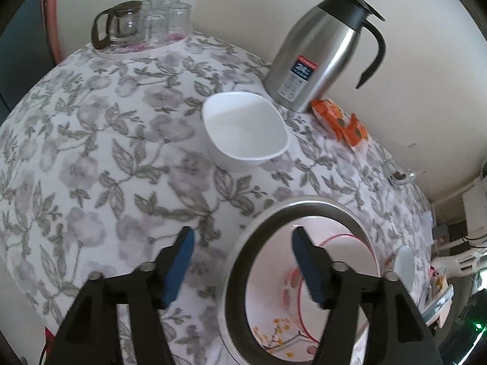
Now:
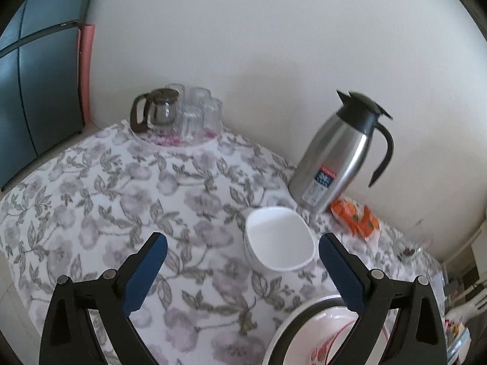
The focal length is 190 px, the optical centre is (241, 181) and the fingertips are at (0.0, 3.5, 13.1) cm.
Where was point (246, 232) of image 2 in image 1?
[204, 119]
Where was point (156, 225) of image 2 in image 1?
[111, 128]
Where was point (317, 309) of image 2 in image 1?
[291, 216]
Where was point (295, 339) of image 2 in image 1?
[262, 252]
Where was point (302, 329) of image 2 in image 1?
[271, 240]
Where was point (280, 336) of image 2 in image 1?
[242, 246]
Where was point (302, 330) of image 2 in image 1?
[271, 242]
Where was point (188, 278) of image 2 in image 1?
[141, 179]
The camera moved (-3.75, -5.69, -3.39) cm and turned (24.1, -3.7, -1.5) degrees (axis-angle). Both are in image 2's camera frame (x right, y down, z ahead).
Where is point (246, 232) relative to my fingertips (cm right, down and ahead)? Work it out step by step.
Same point in image 1: (204, 119)
Lens distortion: too large to triangulate
Depth: about 26.3 cm
Right of the camera = (x - centre x) * depth / focal length = (246 - 241) * 26.3 / 190 = 0.7 cm
Down from the camera = (y - centre y) * depth / focal length = (232 - 181) * 26.3 / 190 = 7.1 cm
From the fingertips = (right, down, depth) - fingertips = (0.7, 7.1, 26.3) - (0.0, 3.5, 13.1) = (0.7, 3.6, 13.2) cm
Is that point where the fingertips would close? no
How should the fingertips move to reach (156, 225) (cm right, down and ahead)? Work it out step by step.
Same point in image 1: (111, 128)
Lens distortion: too large to triangulate
Depth: about 28.9 cm
Right of the camera: about -14.4 cm
Down from the camera: about 7.4 cm
From the fingertips = (right, down, depth) - fingertips = (-14.4, 7.4, 28.9) - (0.0, 3.5, 13.1) = (-14.4, 3.9, 15.8) cm
Is that point where the fingertips would close? no
